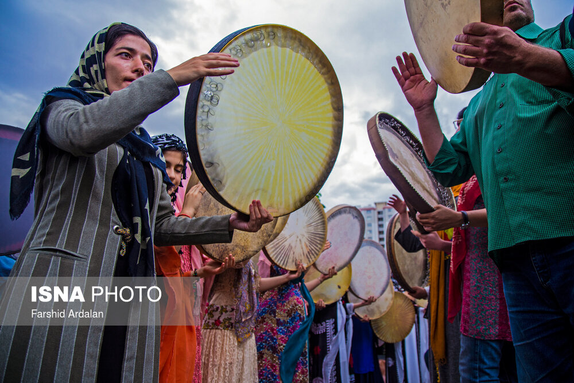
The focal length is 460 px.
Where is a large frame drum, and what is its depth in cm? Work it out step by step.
Pixel: (266, 120)
Edge pixels: (248, 212), (283, 26)
Size in the image = sqrt((283 - 248)^2 + (212 - 26)^2) = 189 px
Physical size: about 52.0 cm
Distance = focal length * physical size / size in the image = 460 * 52.0 / 189 = 126.6 cm
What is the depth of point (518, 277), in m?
1.10
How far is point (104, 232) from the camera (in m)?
1.02
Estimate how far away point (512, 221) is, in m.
1.08
